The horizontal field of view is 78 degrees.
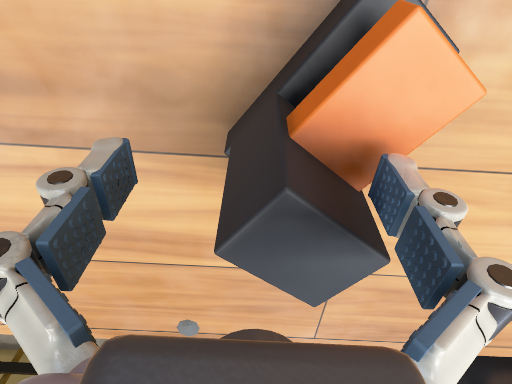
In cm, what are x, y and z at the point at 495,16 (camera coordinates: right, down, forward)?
(13.7, -10.0, 18.0)

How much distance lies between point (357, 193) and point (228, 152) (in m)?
0.086

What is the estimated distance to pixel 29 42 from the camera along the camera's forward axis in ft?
0.632

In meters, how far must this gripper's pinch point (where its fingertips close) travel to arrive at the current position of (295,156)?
0.019

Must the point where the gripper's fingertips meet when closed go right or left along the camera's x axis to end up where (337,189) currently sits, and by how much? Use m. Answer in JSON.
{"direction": "right", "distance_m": 0.037}

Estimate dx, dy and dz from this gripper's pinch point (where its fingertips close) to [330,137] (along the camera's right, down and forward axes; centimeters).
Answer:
(3.4, -1.4, 0.4)

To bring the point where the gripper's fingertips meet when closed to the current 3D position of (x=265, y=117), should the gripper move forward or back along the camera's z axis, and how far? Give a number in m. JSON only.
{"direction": "forward", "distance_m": 0.031}

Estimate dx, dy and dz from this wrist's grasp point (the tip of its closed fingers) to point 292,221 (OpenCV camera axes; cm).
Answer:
(1.4, 2.2, -2.3)

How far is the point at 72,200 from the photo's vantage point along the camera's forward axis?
0.323 ft

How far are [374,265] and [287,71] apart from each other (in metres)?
0.118

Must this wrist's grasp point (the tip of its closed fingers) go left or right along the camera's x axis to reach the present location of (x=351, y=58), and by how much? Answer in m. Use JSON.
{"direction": "right", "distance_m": 0.041}

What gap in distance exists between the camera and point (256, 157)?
148 mm

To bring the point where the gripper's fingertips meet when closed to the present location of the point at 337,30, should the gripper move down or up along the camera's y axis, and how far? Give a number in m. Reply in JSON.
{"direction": "up", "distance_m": 0.070}

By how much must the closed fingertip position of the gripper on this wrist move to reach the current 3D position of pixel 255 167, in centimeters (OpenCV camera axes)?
(0.0, 0.0, 0.2)

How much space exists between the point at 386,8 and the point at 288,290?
0.142 metres

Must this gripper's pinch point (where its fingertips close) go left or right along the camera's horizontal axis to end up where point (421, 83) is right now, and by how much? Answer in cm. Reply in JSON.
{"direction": "right", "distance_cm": 6.7}

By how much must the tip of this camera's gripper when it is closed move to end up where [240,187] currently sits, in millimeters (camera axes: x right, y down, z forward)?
(-7, 9, 4)

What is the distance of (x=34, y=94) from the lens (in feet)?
0.697

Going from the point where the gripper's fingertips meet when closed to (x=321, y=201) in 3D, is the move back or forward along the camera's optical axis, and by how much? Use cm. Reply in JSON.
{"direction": "back", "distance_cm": 2.0}

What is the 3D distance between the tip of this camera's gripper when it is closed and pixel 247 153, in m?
0.025
